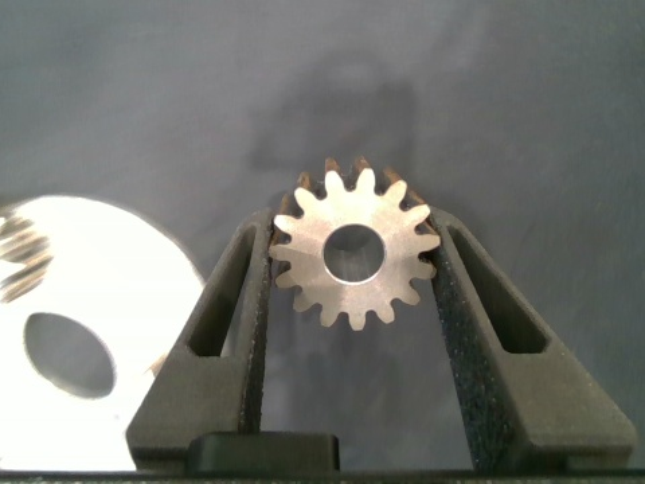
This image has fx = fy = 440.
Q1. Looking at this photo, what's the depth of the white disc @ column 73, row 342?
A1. Approximately 19.3 cm.

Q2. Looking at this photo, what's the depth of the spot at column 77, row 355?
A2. Approximately 19.5 cm.

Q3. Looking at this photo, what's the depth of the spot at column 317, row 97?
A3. Approximately 16.3 cm.

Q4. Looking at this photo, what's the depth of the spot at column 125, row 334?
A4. Approximately 18.6 cm.

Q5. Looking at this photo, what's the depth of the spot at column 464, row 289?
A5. Approximately 9.1 cm.

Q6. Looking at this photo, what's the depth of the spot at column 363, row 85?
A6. Approximately 16.2 cm.

